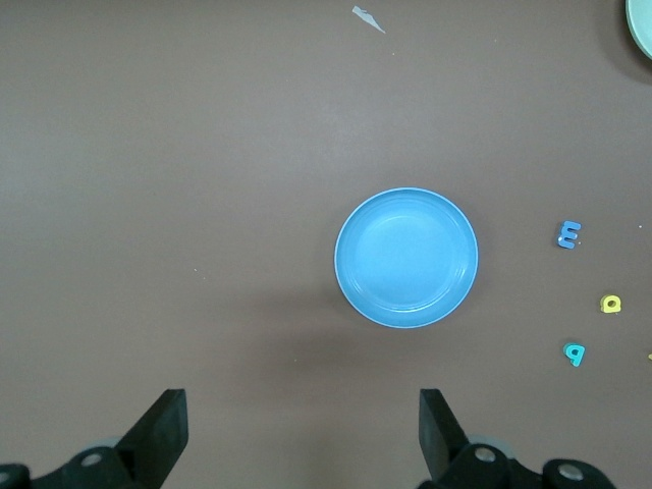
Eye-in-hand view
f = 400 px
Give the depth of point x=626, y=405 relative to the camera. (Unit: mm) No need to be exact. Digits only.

583

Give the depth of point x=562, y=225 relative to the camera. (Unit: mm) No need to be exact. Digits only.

555

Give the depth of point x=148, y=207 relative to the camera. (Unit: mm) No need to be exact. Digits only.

578

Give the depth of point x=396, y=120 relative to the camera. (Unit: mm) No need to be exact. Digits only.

549

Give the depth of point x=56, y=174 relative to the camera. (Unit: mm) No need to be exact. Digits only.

578

